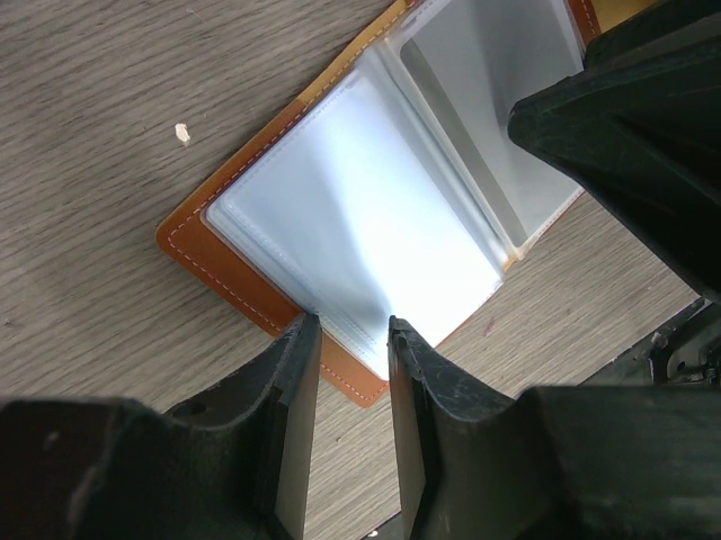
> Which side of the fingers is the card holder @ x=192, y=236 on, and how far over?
left: 1.8 in
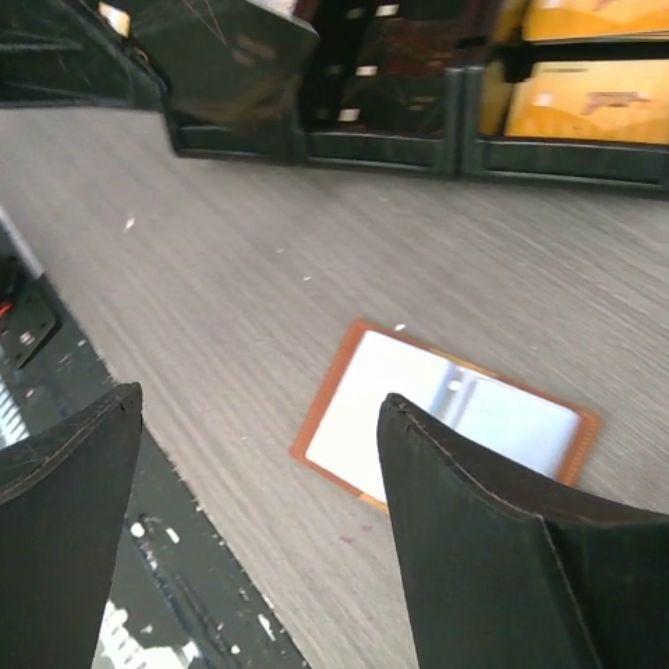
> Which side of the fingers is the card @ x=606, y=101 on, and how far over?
right: 8.1 in
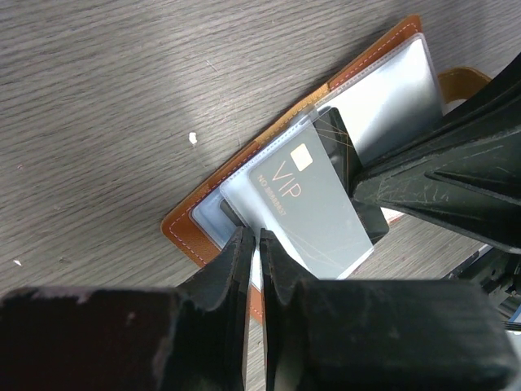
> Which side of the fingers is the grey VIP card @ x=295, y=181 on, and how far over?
right: 0.8 in
